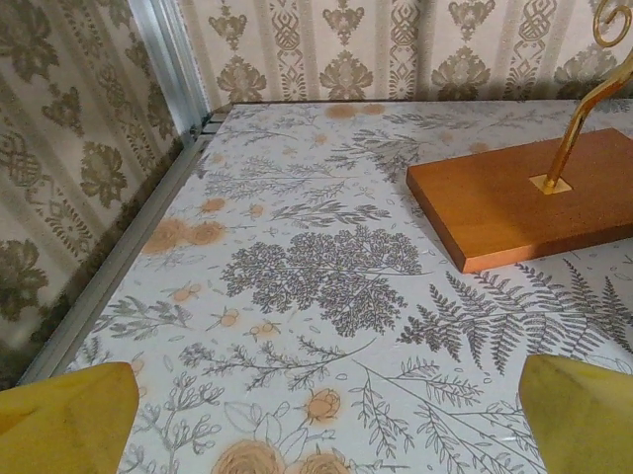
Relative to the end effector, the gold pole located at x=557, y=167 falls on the right.
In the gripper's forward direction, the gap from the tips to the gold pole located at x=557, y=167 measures 9.3 in.
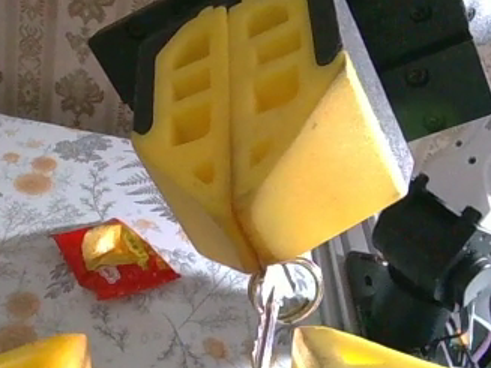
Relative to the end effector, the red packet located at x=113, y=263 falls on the left.
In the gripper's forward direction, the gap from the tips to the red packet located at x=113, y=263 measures 13.9 in.
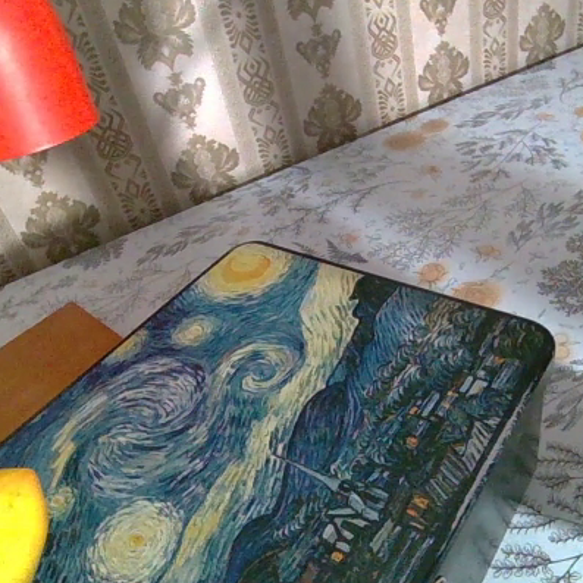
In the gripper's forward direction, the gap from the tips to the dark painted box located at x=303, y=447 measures 3.7 in.
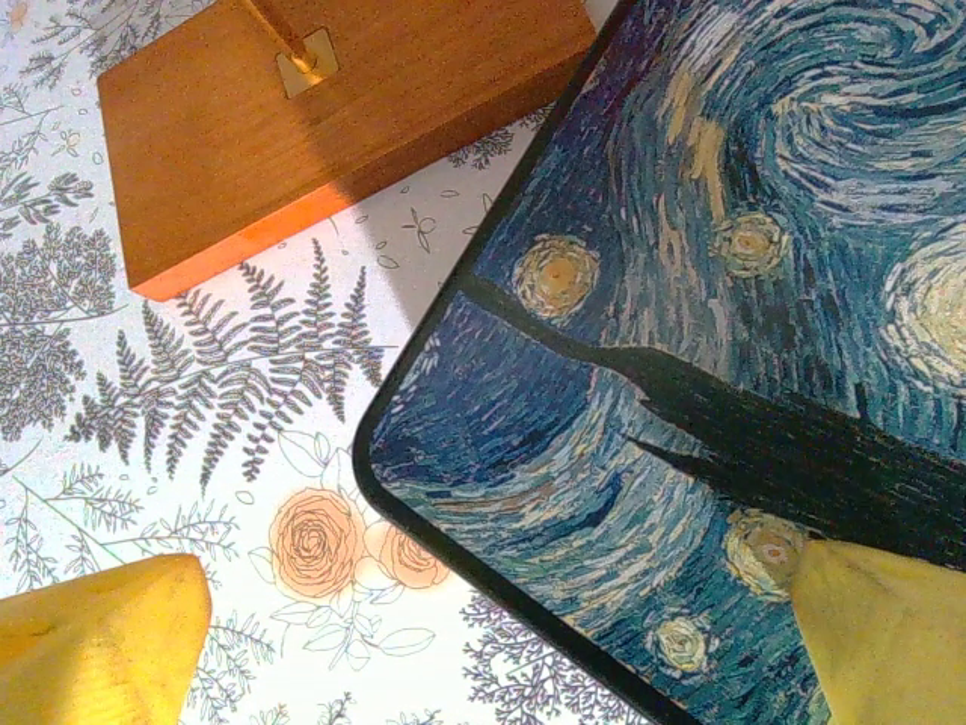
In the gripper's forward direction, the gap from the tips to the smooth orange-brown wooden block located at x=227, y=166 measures 7.3 in.
